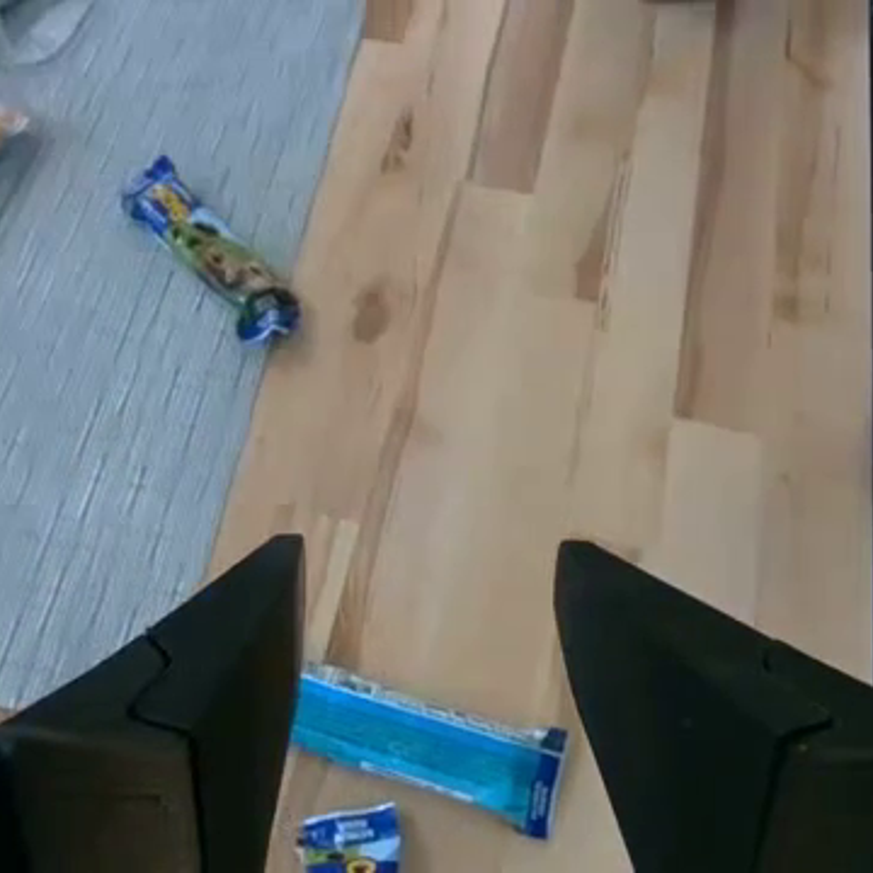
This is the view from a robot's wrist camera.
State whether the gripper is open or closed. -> The gripper is open, with a wide gap between its two black fingers.
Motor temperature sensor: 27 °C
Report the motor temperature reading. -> 27 °C
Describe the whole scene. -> Two black gripper fingers reach in from the bottom of the view over a light wooden surface, with a grey-blue textured cloth or mat on the left. A bright blue wrapped bar lies between the fingers, with part of another blue package below it. A blue and green wrapped snack lies at the edge of the grey-blue area, and other items are partly visible at the far left.
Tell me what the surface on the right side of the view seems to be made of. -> It seems to be made of wood, with visible grain and knots.
Would a 8.7 centimeters advance of the TCP along its approach vector fall short of the blue bar at x=428, y=738? Format: JSON -> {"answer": true}
